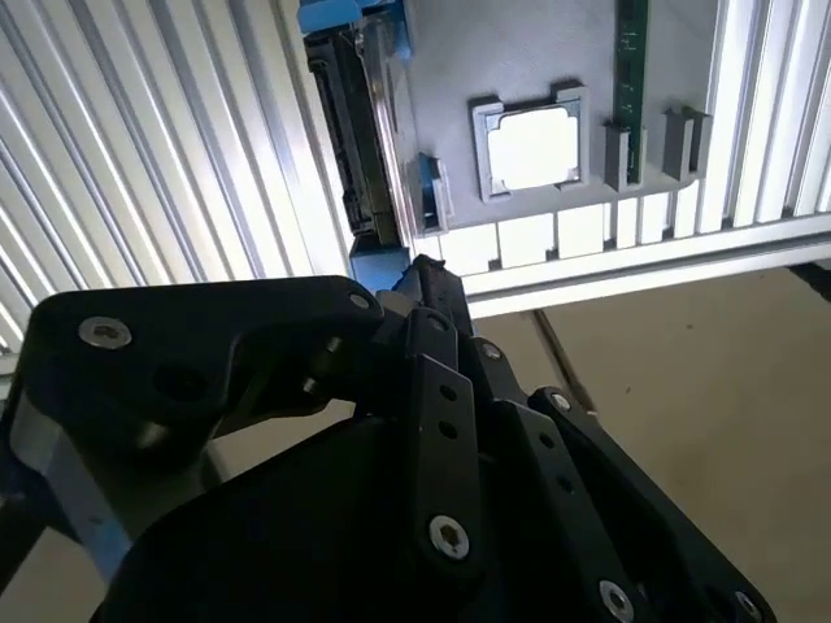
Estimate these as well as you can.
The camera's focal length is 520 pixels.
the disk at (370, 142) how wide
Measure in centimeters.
1.4 cm
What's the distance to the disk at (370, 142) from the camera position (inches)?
6.1 in
